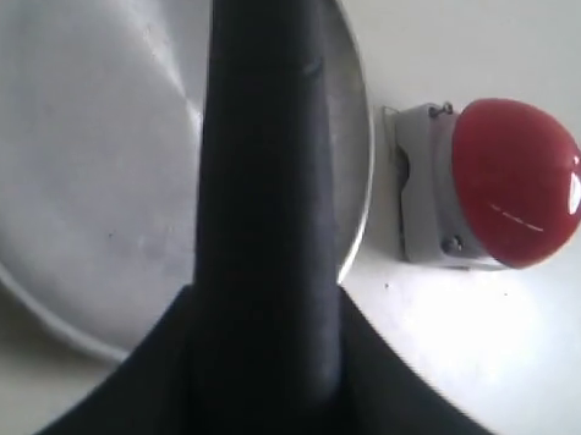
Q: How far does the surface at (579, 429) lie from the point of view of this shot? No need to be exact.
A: 438 mm
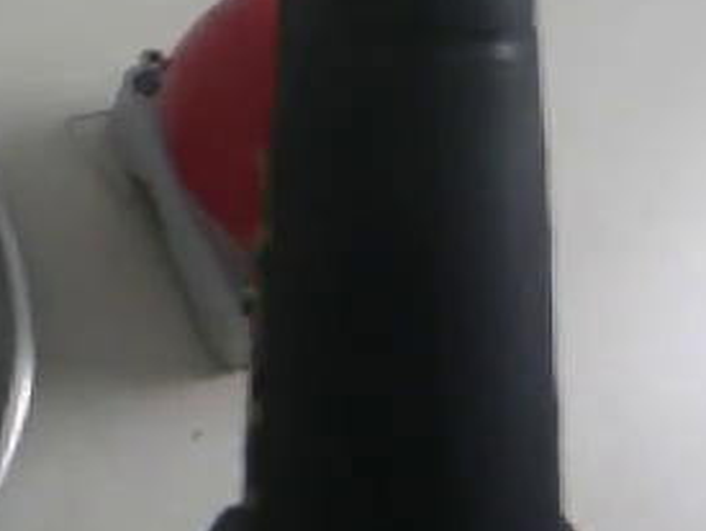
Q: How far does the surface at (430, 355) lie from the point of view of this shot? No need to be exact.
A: 77 mm
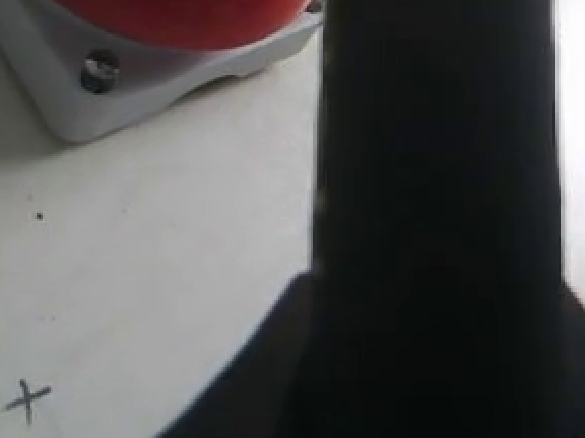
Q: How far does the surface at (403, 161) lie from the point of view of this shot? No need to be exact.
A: 77 mm
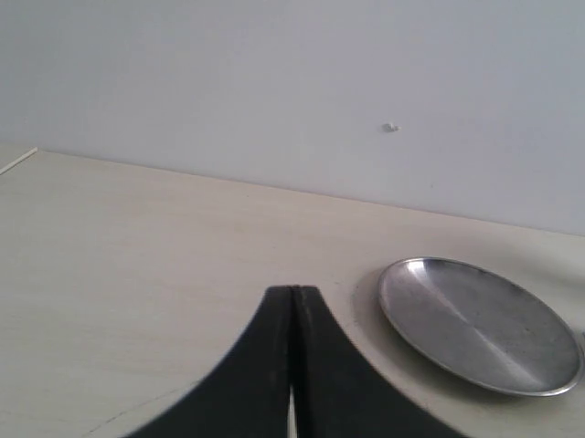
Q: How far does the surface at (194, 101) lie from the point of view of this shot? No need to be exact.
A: 641 mm
